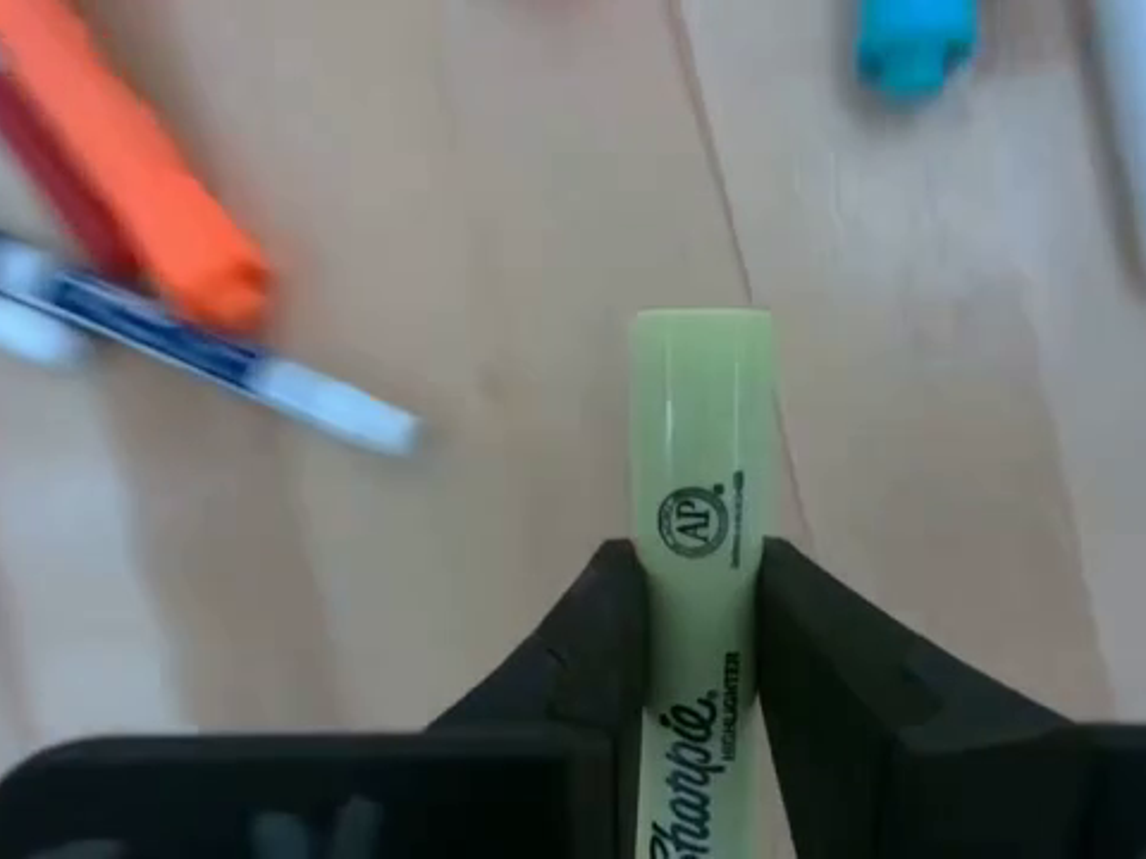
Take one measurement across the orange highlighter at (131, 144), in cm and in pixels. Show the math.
True size ≈ 1.7 cm
Endpoints: (87, 179), (157, 125)
Size in pixels = √((157 − 87)² + (179 − 125)²) = 88 px
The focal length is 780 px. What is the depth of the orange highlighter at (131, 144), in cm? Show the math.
Depth = focal length × true size / size in pixels = 780 × 1.7 / 88 = 15.1 cm
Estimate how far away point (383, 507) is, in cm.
15.0
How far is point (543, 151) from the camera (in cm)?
14.0
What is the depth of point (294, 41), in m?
0.147
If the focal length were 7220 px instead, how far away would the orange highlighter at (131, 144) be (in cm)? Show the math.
Depth = focal length × true size / size in pixels = 7220 × 1.7 / 88 = 139.5 cm
